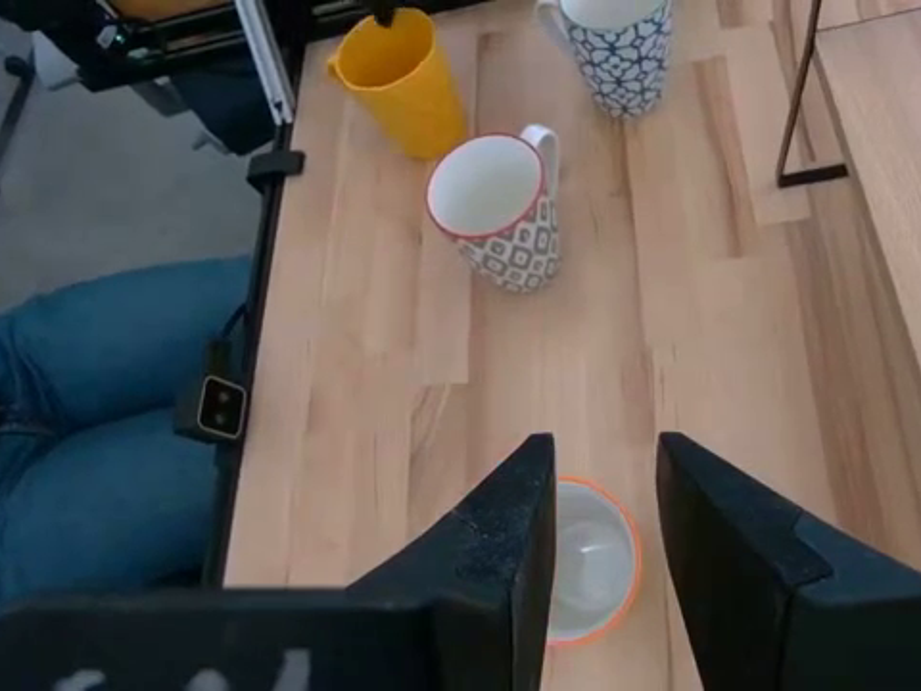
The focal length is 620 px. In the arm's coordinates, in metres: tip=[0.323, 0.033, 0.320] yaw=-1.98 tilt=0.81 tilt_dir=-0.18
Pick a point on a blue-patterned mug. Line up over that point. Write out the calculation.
Blue-patterned mug: at (611, 31)
Going straight down, the gripper lands at: (685, 579)
Gap right in the image ≈ -0.017 m
Gap up in the image ≈ 0.364 m
Image right, in the arm's axes = (cos(yaw), sin(yaw)) = (cos(-1.98), sin(-1.98)) = (-0.398, -0.917)
Image up, in the arm's axes = (-sin(yaw), cos(yaw)) = (0.917, -0.398)
Move = gap right × image right + gap up × image up = -0.017 × (-0.398, -0.917) + 0.364 × (0.917, -0.398) = (0.341, -0.129) m
Target = tip + move = (0.323, 0.033) + (0.341, -0.129) = (0.664, -0.096) m
Distance to move = √(0.341² + (-0.129)²) = 0.365 m
Lined up already (within 0.02 m)? 0.365 ≥ 0.02, so no
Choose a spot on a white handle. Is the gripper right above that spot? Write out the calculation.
White handle: at (540, 135)
Going straight down, the gripper lands at: (685, 579)
Gap right in the image ≈ -0.074 m
Gap up in the image ≈ 0.291 m
Image right, in the arm's axes = (cos(yaw), sin(yaw)) = (cos(-1.98), sin(-1.98)) = (-0.398, -0.917)
Image up, in the arm's axes = (-sin(yaw), cos(yaw)) = (0.917, -0.398)
Move = gap right × image right + gap up × image up = -0.074 × (-0.398, -0.917) + 0.291 × (0.917, -0.398) = (0.296, -0.048) m
Target = tip + move = (0.323, 0.033) + (0.296, -0.048) = (0.619, -0.015) m
Distance to move = √(0.296² + (-0.048)²) = 0.300 m
Lined up (within 0.02 m)? 0.300 ≥ 0.02, so no
